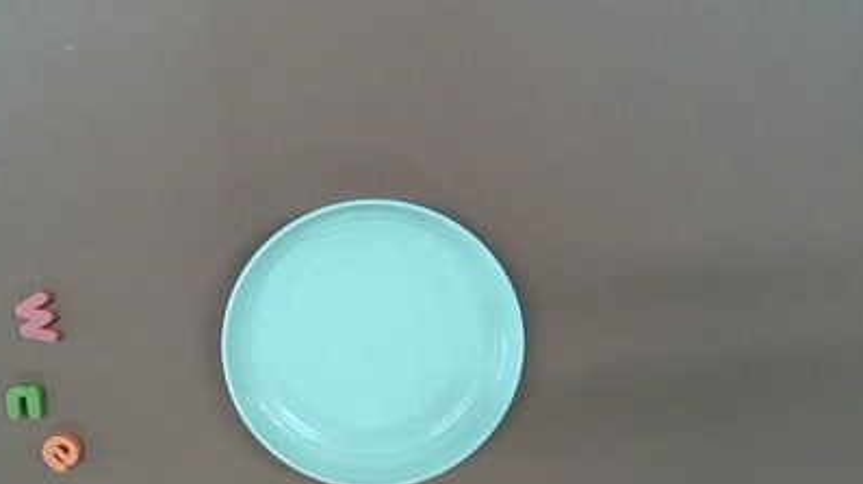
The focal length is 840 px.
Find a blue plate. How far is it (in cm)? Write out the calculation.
Location: (371, 346)
Edges: (222, 345), (523, 345)
Size in the image = 523 - 222 = 301 px
Real size ≈ 19.8 cm
Distance from the camera = focal length × real size / size in the image = 840 × 19.8 / 301 = 55.3 cm
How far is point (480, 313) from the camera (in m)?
0.562
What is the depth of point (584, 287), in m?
0.564
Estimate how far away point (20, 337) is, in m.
0.578
